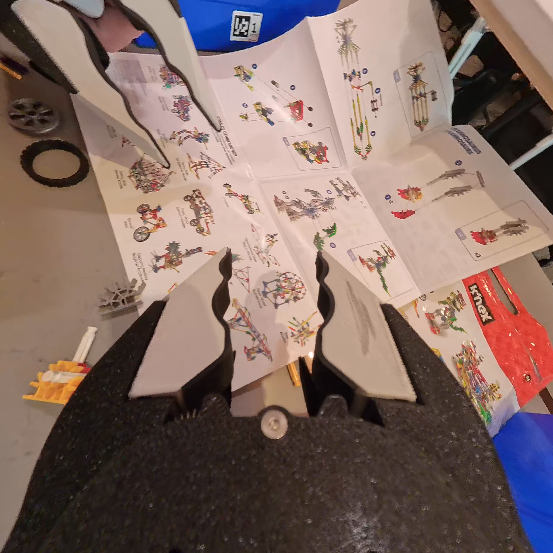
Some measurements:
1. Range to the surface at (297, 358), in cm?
About 20 cm.
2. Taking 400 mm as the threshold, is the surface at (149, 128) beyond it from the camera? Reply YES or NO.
NO.
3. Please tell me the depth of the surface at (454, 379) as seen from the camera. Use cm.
About 7 cm.
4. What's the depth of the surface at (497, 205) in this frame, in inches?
About 10 in.
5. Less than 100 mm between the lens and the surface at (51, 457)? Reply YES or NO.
YES.
